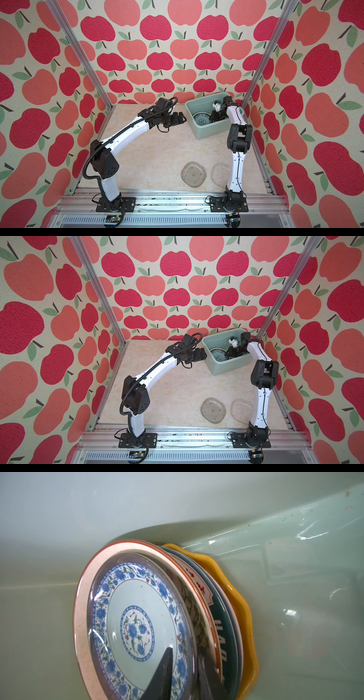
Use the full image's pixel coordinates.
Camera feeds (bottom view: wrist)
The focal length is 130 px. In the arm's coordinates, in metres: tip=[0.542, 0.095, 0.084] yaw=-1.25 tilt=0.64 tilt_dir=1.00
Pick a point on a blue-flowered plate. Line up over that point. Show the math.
Blue-flowered plate: at (138, 620)
Spot straight below the gripper: (184, 651)
Gap right in the picture ~ -0.057 m
Gap up in the picture ~ 0.014 m
Picture right, in the arm's axes = (cos(yaw), sin(yaw)) = (cos(-1.25), sin(-1.25)) = (0.315, -0.949)
Picture up, in the arm's axes = (-sin(yaw), cos(yaw)) = (0.949, 0.315)
Move = gap right * picture right + gap up * picture up = -0.057 * (0.315, -0.949) + 0.014 * (0.949, 0.315) = (-0.005, 0.059) m
New position = tip + move = (0.542, 0.095) + (-0.005, 0.059) = (0.537, 0.154) m
Length of the move = sqrt((-0.005)**2 + 0.059**2) = 0.059 m
Lined up to begin with (within 0.02 m)? 0.059 >= 0.02, so no
